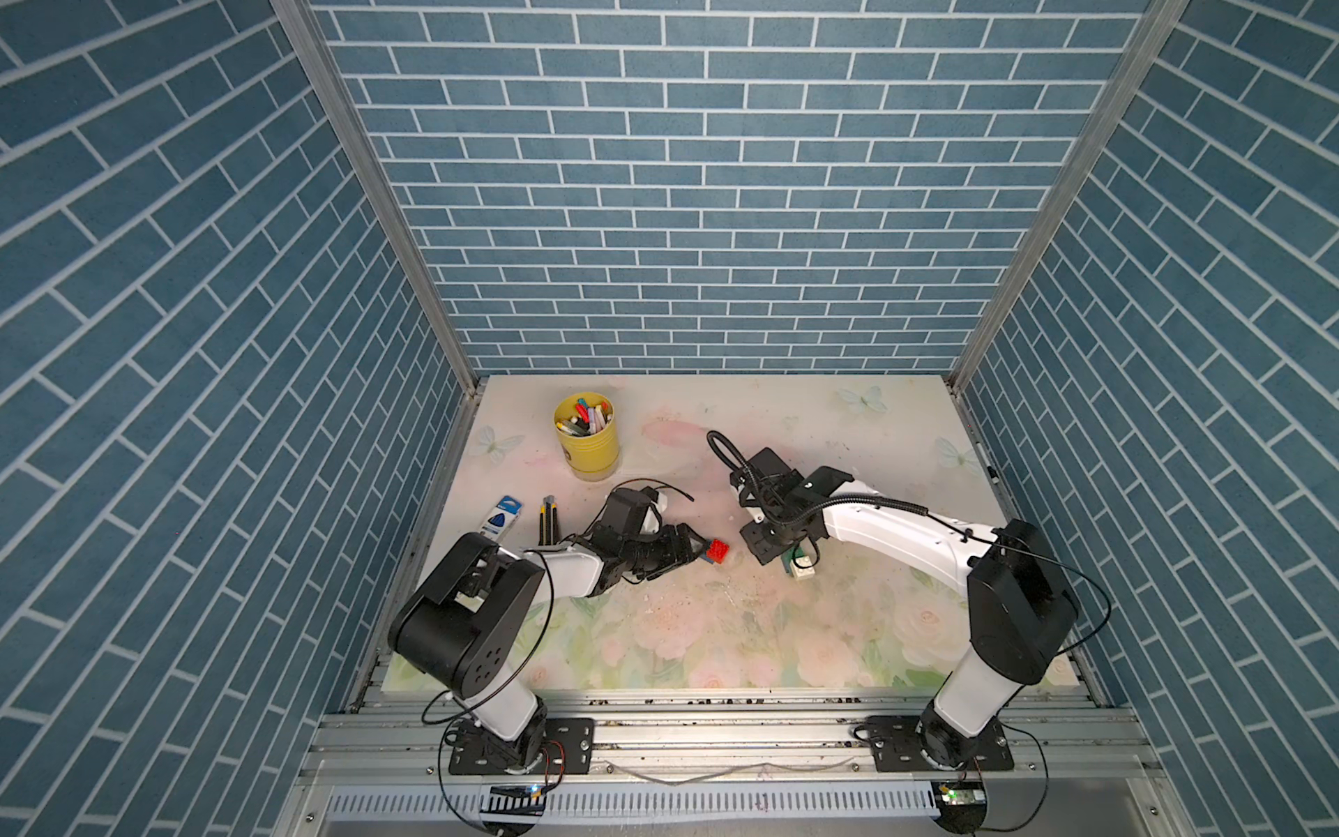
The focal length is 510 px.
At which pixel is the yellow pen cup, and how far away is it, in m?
(586, 424), 1.010 m
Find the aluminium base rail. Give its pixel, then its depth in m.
(664, 762), 0.743 m
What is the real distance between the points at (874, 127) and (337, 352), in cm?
93.2
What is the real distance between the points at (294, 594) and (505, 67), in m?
0.825
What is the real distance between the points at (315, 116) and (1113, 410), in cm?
131.1
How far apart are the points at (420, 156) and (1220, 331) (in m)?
1.198
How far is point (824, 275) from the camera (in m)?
1.051
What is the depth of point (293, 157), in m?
0.723
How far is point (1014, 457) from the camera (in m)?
1.077
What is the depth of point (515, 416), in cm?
118.1
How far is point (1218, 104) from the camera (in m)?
0.656
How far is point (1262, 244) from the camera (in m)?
0.601
